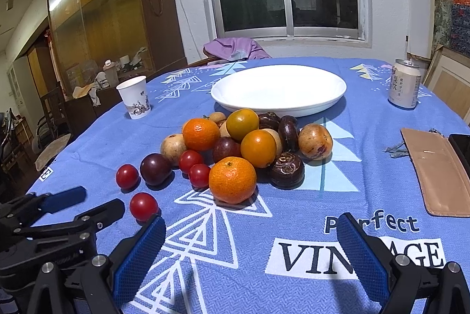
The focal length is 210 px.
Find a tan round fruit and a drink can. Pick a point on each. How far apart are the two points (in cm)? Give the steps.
Tan round fruit: at (315, 138), depth ≈ 22.8 cm
Drink can: at (405, 73), depth ≈ 29.7 cm
Gap in the image plane ≈ 25.2 cm
Depth gap = 29.7 - 22.8 = 6.9 cm
Straight-line distance = sqrt(gap in the image plane^2 + depth gap^2) = sqrt(25.2^2 + 6.9^2) = 26.1 cm
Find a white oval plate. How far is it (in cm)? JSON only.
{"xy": [295, 90], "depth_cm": 41.8}
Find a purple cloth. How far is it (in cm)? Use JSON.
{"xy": [232, 49], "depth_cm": 115.9}
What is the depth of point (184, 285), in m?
0.14
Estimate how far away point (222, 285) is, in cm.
13.7
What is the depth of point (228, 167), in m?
0.20
